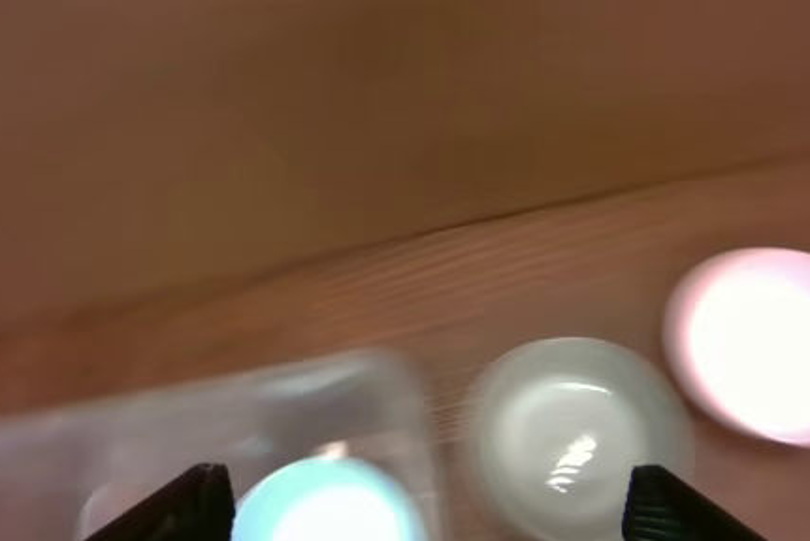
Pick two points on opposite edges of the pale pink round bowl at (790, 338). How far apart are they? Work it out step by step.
True size ≈ 12.5 cm
Edges: (778, 440), (806, 253)
Apparent size = √((806 - 778)² + (440 - 253)²) = 189 px
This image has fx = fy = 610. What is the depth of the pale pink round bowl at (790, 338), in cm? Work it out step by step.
Depth = focal length × true size / apparent size = 610 × 12.5 / 189 = 40.3 cm
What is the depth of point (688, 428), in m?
0.388
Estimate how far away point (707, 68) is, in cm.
34.6
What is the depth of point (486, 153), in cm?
39.0
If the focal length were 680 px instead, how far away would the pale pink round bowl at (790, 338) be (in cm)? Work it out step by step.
Depth = focal length × true size / apparent size = 680 × 12.5 / 189 = 45.0 cm
